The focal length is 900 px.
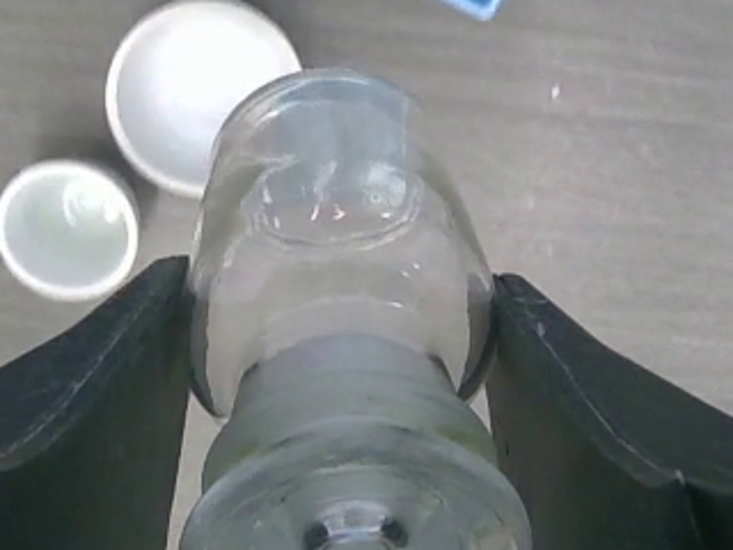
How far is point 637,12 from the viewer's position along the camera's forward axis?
1.013ft

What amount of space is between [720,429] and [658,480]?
2.0 cm

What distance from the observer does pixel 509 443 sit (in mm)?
130

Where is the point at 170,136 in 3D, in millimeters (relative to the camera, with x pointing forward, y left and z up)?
(297, 66, 47)

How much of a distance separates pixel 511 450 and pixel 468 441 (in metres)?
0.03

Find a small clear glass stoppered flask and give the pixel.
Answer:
(340, 301)

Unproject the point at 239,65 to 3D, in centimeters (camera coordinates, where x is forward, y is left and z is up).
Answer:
(29.1, 4.2, 6.9)

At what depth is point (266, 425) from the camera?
10.3 centimetres

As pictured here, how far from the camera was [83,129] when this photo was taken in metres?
0.31

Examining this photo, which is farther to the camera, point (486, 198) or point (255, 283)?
point (486, 198)

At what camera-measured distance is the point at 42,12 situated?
0.976 feet

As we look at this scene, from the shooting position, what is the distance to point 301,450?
0.10m

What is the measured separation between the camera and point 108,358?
0.336 ft

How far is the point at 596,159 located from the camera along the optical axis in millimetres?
326

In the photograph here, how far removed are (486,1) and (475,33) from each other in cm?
7.0

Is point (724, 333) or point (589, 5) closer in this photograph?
point (589, 5)

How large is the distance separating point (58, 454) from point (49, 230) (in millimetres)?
230

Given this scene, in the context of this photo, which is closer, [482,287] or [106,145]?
[482,287]
